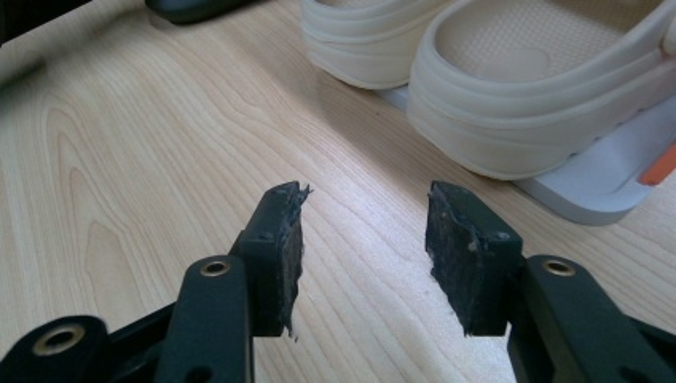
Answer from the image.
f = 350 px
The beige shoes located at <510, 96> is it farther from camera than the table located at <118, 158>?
no
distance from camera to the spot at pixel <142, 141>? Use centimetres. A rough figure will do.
25 centimetres
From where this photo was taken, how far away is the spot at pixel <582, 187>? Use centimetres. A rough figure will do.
16 centimetres
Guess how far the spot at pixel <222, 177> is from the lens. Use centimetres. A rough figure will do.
22 centimetres
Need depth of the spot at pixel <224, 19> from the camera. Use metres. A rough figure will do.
0.32 metres
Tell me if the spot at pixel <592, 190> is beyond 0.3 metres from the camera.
no
